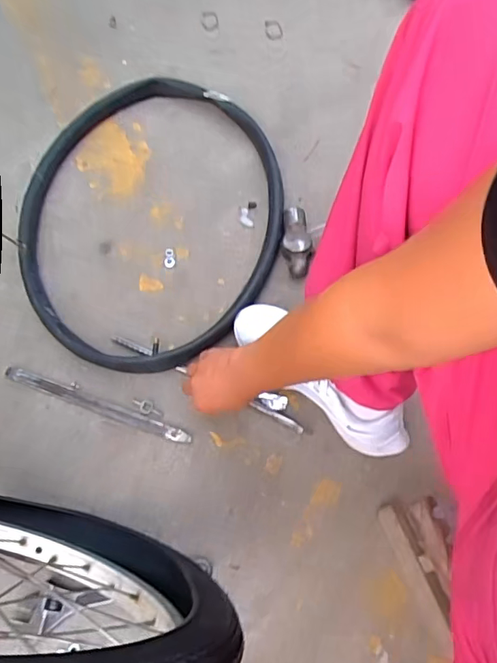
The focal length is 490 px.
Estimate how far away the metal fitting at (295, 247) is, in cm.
74.1
